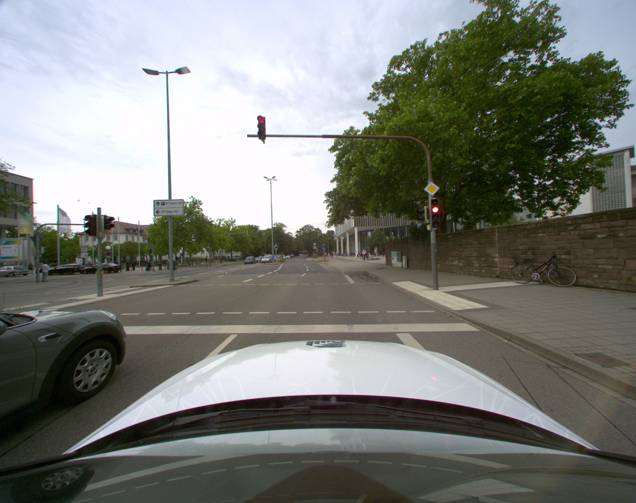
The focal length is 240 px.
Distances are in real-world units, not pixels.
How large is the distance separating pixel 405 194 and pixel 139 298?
12.6 meters

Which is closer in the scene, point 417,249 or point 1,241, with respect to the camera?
point 417,249

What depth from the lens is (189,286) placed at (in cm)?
1206

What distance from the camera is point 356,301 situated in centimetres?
722

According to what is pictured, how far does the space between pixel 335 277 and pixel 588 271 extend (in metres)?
10.7

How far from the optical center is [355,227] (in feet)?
209

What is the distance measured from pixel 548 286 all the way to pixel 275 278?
12.8 m

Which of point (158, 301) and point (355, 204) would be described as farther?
point (355, 204)

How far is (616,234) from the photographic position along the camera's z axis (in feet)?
21.8

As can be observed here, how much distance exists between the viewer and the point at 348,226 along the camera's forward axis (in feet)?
232

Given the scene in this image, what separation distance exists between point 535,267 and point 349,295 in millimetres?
7100

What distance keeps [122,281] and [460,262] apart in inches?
947

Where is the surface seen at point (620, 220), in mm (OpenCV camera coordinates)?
(8214, -792, 6548)

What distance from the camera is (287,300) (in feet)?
25.4

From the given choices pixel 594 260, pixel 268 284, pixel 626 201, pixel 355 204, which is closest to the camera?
pixel 594 260

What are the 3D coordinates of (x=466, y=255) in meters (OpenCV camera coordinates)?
(7.56, 0.27, 12.48)

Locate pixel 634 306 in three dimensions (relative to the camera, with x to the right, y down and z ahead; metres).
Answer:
(6.64, 1.19, 5.07)

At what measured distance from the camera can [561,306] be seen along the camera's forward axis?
214 inches

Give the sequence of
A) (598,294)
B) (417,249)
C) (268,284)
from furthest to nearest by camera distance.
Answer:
(417,249)
(268,284)
(598,294)

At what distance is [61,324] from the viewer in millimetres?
8986

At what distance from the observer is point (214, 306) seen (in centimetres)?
688

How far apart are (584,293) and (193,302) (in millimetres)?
11346

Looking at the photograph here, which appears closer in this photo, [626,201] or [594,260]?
[594,260]
